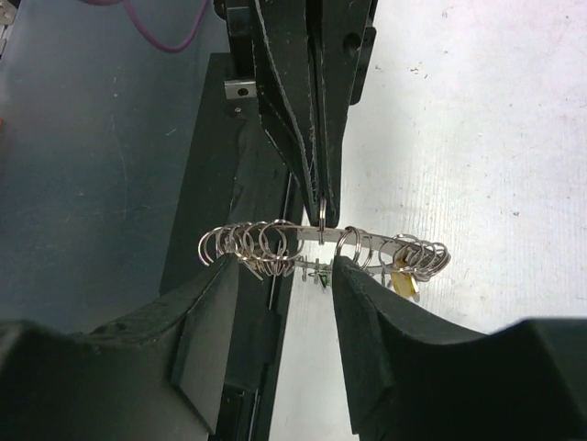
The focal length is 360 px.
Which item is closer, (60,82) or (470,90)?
(470,90)

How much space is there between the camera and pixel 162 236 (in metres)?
0.443

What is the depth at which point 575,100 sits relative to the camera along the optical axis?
38.2 cm

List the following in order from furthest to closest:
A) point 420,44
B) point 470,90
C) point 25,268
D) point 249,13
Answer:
point 25,268 > point 420,44 > point 470,90 > point 249,13

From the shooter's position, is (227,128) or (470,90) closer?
(470,90)

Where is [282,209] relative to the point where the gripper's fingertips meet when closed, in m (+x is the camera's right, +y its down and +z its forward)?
(-0.007, -0.031, 0.272)

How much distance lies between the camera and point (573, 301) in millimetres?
339

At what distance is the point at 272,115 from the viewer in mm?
190

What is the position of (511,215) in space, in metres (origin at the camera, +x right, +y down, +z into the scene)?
(0.226, -0.004, 0.368)

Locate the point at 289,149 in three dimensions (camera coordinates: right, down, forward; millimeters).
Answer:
(-1, -36, 186)

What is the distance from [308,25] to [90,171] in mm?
442

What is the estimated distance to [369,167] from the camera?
1.349 ft

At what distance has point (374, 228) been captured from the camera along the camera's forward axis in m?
0.393

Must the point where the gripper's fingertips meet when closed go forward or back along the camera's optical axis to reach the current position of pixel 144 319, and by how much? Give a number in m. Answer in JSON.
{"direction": "back", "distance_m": 0.067}

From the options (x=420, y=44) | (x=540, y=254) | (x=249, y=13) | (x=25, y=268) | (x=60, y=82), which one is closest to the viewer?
(x=249, y=13)

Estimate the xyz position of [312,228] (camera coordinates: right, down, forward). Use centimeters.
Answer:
(1.0, 0.4, 17.2)

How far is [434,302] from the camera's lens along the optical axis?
36.3 cm

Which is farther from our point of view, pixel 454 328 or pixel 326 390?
pixel 326 390

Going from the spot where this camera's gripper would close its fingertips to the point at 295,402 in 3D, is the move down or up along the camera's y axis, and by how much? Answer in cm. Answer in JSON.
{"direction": "down", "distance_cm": 16.9}

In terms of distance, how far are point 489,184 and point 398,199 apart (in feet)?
0.312

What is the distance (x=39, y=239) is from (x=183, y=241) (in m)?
0.214

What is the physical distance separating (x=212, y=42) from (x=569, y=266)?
50.2cm

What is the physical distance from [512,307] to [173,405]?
36.8 centimetres

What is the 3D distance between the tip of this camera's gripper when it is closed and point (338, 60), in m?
0.088

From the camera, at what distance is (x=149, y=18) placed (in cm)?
53.4

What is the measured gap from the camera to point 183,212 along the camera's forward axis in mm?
444

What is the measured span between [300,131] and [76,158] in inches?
18.12
